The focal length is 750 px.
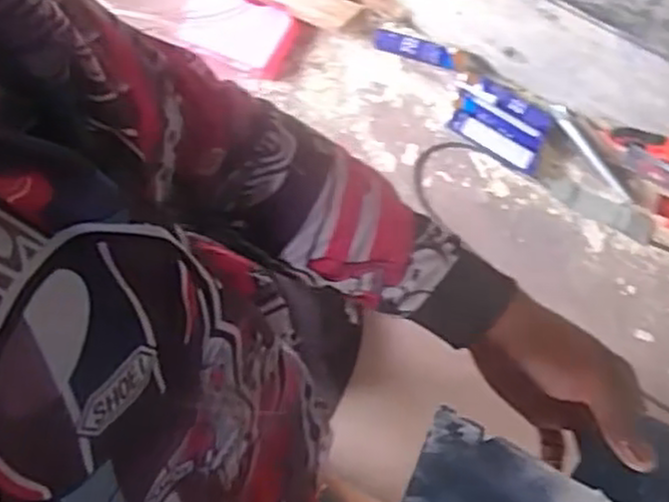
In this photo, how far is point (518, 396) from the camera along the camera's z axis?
0.525m

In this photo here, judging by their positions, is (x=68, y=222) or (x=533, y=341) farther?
(x=533, y=341)

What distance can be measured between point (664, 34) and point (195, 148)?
1.071m

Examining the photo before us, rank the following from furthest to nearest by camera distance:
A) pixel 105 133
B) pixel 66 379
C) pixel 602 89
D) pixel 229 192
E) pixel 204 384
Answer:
1. pixel 602 89
2. pixel 229 192
3. pixel 204 384
4. pixel 105 133
5. pixel 66 379

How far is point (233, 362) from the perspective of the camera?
38.4 cm

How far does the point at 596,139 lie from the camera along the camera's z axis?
1.550 m

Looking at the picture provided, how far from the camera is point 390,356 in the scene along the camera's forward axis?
61.95 inches

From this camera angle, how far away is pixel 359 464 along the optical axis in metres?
1.424

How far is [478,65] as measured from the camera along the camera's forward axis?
1.610m

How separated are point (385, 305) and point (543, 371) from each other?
0.112m

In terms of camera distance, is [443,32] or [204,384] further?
[443,32]

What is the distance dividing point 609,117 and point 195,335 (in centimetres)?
138.1

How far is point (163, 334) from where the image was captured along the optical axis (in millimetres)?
313

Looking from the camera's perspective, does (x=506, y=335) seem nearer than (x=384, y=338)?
Yes

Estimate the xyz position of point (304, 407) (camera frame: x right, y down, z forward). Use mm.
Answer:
(-20, 111, 547)

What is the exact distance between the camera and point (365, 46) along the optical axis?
5.426ft

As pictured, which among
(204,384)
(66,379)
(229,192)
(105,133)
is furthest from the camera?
(229,192)

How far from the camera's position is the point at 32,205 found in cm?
24.5

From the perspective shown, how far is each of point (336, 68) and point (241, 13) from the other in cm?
25.1

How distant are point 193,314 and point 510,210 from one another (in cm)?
128.8

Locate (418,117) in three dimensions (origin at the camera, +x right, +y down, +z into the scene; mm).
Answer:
(184, -291, 1610)

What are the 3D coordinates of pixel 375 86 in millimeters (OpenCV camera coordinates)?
(91, -364, 1635)

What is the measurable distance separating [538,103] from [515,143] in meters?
0.117
